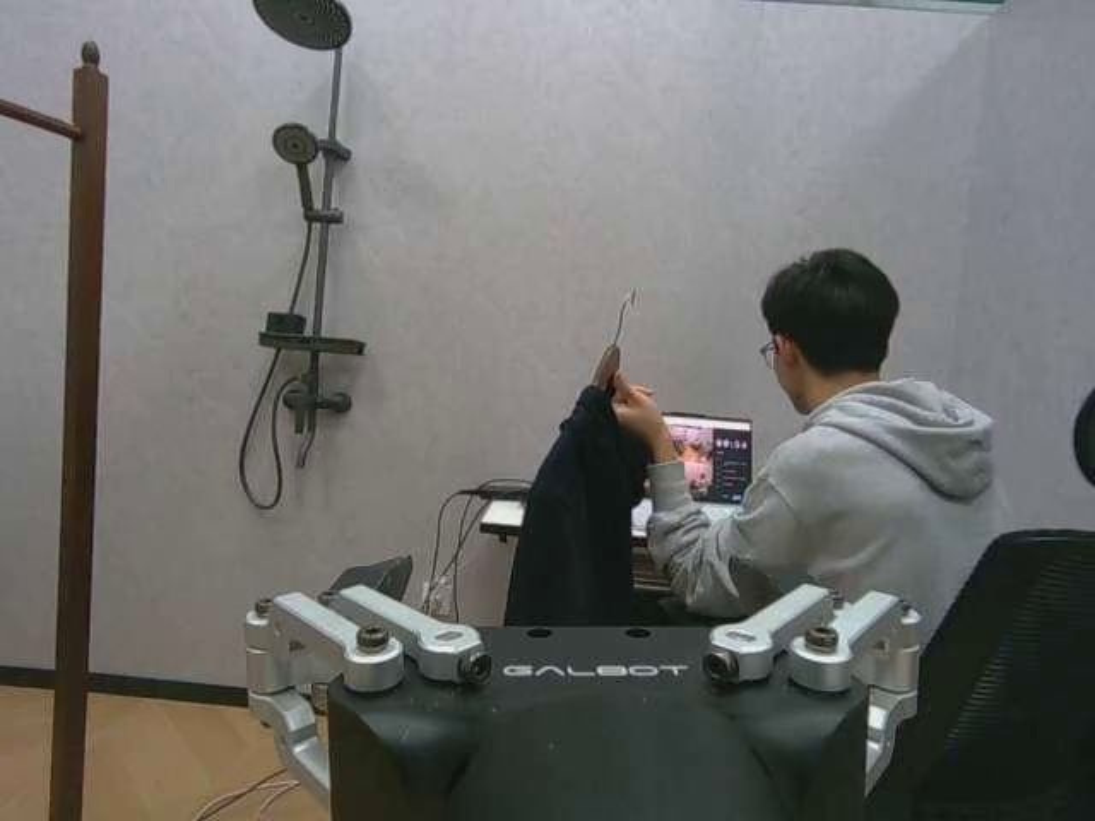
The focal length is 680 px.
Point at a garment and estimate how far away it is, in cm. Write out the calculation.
Position in the image: (883, 496)
Edge pixels: (654, 508), (1006, 508)
Apparent span = 1006 − 654 = 352 px
True span ≈ 49.1 cm
Depth = focal length × true span ÷ apparent span = 680 × 49.1 ÷ 352 = 94.9 cm
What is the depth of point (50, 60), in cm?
198.2
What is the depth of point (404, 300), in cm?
197.1
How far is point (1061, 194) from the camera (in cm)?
155.9
